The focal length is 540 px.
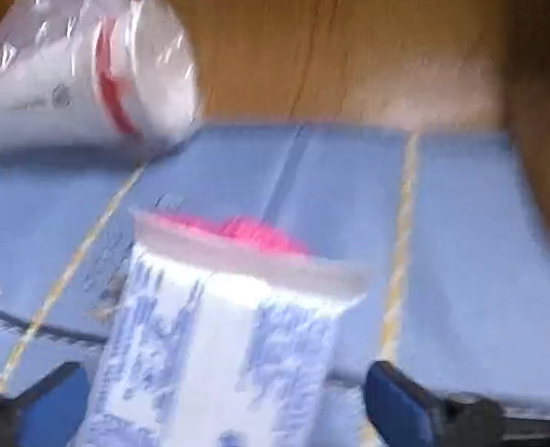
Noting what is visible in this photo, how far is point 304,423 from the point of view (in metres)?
0.139

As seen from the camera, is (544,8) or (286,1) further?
(286,1)

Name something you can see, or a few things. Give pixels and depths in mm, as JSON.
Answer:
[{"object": "small white-and-blue tissue pack", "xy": [216, 387], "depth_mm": 147}]

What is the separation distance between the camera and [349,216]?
26.4cm

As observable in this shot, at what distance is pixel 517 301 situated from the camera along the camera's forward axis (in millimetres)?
216

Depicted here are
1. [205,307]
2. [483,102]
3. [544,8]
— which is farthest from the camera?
[483,102]

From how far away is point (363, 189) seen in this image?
27.8 cm

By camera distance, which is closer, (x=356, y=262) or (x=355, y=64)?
(x=356, y=262)

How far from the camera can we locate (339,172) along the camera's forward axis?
0.291 meters

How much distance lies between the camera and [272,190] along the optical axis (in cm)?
28.7

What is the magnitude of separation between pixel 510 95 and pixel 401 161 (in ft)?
0.290

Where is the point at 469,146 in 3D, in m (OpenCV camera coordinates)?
(0.114, -0.045, 0.301)

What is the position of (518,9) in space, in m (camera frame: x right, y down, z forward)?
(0.147, -0.127, 0.284)

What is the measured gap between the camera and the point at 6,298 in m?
0.246

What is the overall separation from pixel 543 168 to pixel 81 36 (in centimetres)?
27.3

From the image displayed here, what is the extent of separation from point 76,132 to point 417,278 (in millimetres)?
202

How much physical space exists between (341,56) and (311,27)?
0.088ft

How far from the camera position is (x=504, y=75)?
0.308 m
